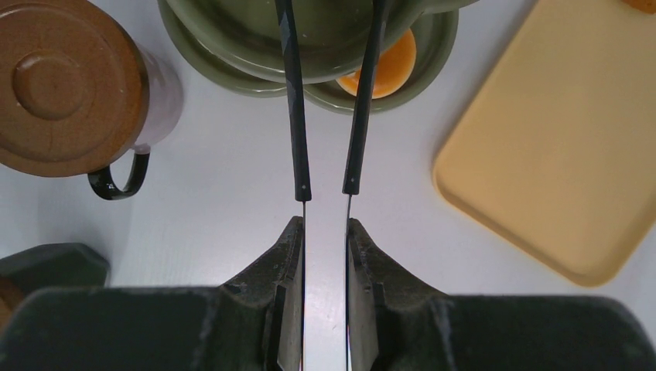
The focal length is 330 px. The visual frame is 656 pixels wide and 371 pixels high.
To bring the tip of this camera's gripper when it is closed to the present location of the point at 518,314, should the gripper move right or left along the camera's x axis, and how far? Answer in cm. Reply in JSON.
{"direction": "right", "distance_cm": 2.0}

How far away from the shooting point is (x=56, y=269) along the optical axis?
242mm

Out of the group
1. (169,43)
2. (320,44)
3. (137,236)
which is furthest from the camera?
(137,236)

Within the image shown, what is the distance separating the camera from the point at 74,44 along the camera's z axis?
18.8 cm

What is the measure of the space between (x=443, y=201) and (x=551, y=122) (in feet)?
0.414

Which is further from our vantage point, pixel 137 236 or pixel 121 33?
pixel 137 236

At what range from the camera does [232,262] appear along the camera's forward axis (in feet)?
1.027

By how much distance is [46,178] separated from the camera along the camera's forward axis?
291 mm

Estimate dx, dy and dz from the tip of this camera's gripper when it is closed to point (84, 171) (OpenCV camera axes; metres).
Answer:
(-0.149, -0.025, 0.052)

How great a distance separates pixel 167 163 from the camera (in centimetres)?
29.6

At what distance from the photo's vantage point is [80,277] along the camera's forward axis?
26.0cm

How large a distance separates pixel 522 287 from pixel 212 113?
0.347 metres

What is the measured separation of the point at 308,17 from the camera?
16.1cm

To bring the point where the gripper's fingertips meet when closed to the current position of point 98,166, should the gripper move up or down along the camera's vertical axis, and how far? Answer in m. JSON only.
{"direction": "up", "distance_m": 0.029}

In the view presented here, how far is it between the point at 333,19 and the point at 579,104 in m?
0.279

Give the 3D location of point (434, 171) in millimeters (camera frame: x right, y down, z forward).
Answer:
(96, -13, 308)

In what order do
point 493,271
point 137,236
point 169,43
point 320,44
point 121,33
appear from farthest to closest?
point 493,271 → point 137,236 → point 169,43 → point 121,33 → point 320,44

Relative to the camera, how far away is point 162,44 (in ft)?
0.924

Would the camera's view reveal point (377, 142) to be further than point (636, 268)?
No

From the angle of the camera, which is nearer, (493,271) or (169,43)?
(169,43)

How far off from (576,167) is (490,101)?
11.1 centimetres

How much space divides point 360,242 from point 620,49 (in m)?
0.357

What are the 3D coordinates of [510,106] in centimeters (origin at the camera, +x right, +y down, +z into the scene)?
(16.7, -7.4, 30.8)

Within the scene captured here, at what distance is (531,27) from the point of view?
29.8cm

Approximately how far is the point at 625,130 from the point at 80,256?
19.93 inches

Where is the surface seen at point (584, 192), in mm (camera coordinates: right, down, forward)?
(250, 6, 326)

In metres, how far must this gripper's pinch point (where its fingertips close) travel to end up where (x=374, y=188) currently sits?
0.169
